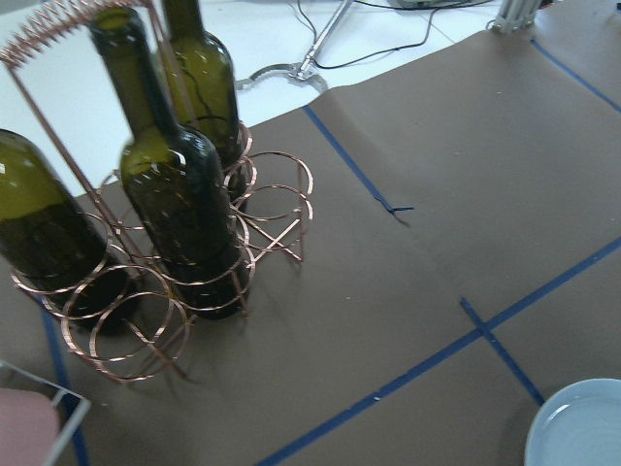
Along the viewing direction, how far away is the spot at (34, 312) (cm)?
about 48.9 cm
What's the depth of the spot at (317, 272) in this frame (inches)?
about 20.3 in
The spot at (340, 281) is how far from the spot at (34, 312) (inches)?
about 13.2 in
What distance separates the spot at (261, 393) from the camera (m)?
about 0.447 m
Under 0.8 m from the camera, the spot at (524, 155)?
yep
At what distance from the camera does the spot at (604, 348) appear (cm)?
about 47.4 cm
